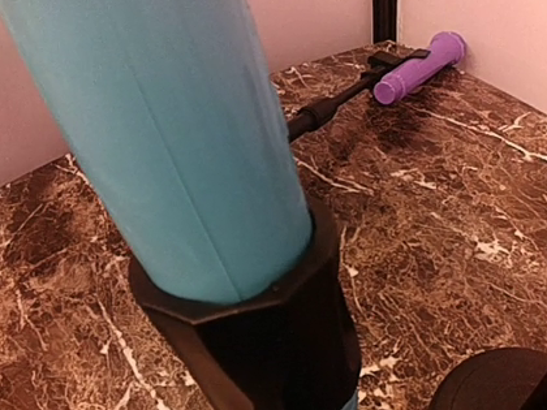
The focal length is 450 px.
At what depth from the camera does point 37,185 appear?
468 mm

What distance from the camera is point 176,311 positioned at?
7.2 centimetres

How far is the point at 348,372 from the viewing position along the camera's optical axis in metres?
0.095

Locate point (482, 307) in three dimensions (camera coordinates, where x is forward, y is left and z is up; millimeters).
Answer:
(279, -144, -69)

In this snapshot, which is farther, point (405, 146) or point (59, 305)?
point (405, 146)

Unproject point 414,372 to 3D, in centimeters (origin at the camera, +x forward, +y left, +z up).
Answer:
(25.1, -8.7, -10.2)

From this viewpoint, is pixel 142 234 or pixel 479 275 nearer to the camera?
pixel 142 234

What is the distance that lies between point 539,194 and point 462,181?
7.5cm

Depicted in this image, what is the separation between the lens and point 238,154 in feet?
0.195

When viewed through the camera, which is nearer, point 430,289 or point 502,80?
point 430,289

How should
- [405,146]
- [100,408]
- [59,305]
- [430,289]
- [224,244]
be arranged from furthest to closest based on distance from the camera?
[405,146]
[59,305]
[430,289]
[100,408]
[224,244]

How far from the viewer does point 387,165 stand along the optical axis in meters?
0.413

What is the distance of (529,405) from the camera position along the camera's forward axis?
18.2cm

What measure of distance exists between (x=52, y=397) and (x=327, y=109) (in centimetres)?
33.5

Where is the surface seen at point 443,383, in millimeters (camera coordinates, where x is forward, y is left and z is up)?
(231, -98, -102)

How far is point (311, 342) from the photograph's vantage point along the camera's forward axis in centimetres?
8.1

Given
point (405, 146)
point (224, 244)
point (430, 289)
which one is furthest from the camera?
point (405, 146)

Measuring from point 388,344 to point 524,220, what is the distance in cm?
17.3

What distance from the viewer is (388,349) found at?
26.7cm

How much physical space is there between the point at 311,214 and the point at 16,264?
1.265 feet

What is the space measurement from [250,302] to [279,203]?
1.7cm

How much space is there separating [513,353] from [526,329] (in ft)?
0.113

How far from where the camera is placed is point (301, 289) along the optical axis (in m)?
0.073
